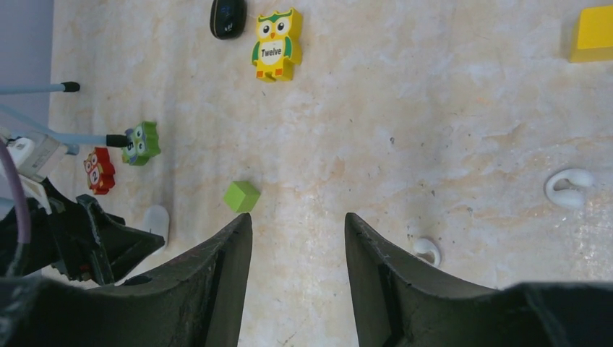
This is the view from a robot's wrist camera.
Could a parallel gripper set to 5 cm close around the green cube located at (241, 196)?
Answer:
yes
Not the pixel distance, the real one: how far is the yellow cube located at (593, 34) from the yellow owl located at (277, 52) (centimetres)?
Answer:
24.6
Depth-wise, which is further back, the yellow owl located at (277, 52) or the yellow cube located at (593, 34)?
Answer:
yellow owl
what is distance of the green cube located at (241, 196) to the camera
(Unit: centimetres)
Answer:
33.1
